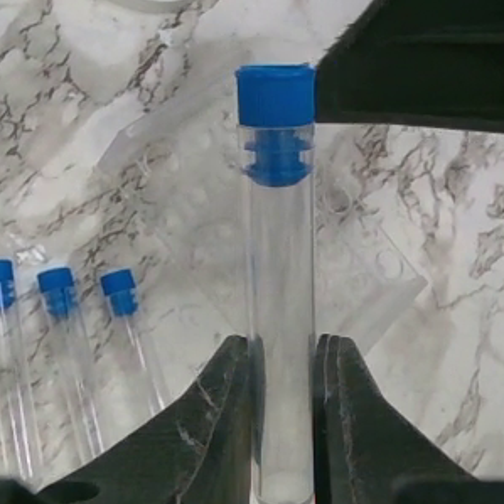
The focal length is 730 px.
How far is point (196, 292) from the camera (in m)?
0.31
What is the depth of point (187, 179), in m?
0.33
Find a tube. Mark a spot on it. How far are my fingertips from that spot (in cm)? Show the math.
Where the fingertips would meet: at (291, 354), depth ≈ 14.9 cm
Tube: at (273, 85), depth ≈ 11.6 cm
Forward = object depth − fingertip depth = 11.6 − 14.9 = -3.3 cm
Right of the fingertips ≈ -0.1 cm
Down from the fingertips ≈ -4.7 cm
Distance = √(forward² + right² + down²) = √((-3.3)² + (-0.1)² + (-4.7)²) = 5.7 cm
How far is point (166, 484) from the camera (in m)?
0.08
